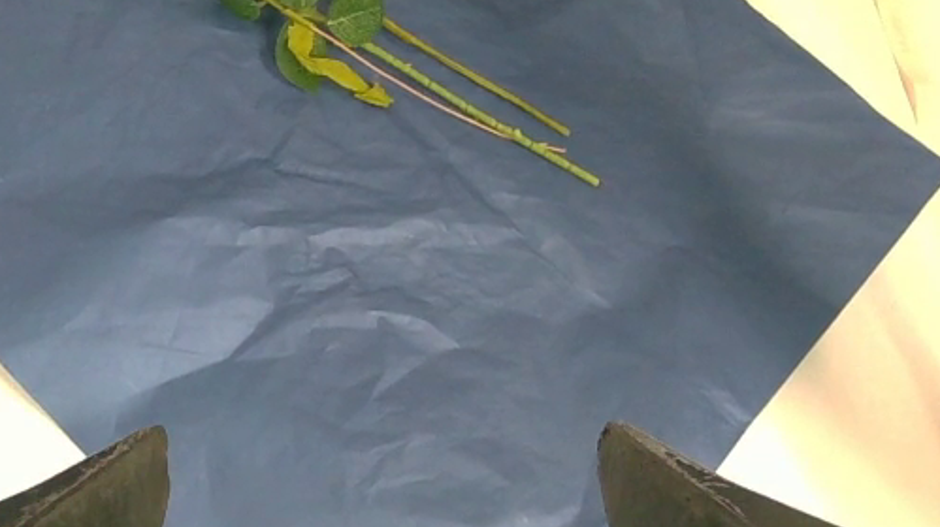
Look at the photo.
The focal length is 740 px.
How far are you from the stem @ <396, 31>? Measure from the fingertips. 382 millimeters.
